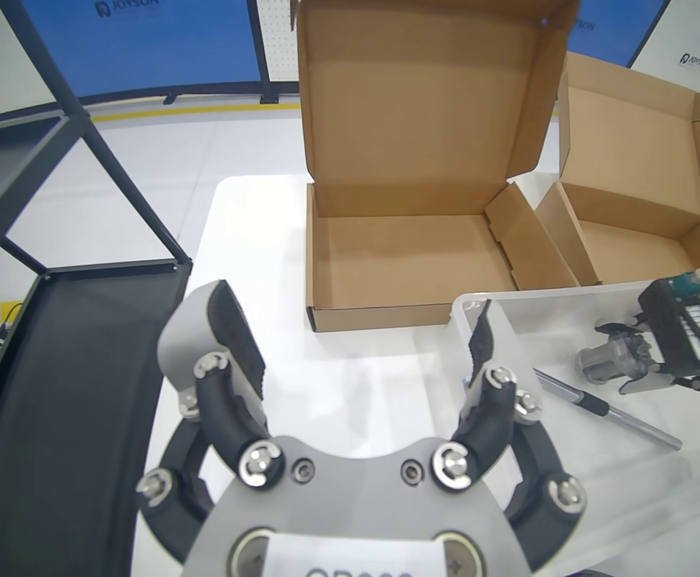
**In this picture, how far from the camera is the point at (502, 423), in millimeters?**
It's roughly 70 millimeters from the lens.

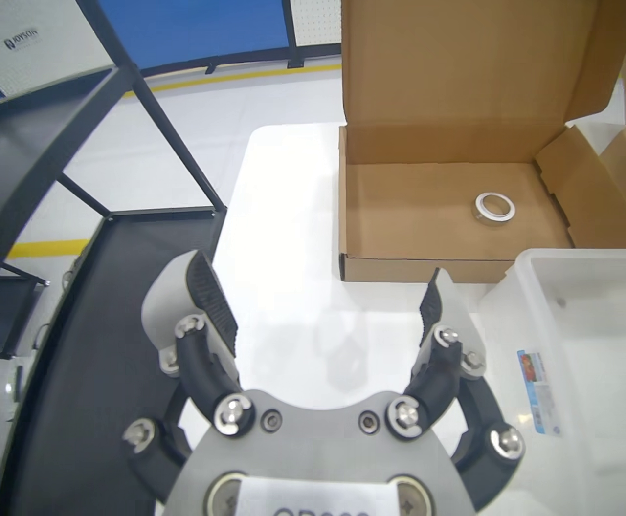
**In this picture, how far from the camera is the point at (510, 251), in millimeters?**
It's roughly 281 millimeters from the lens.

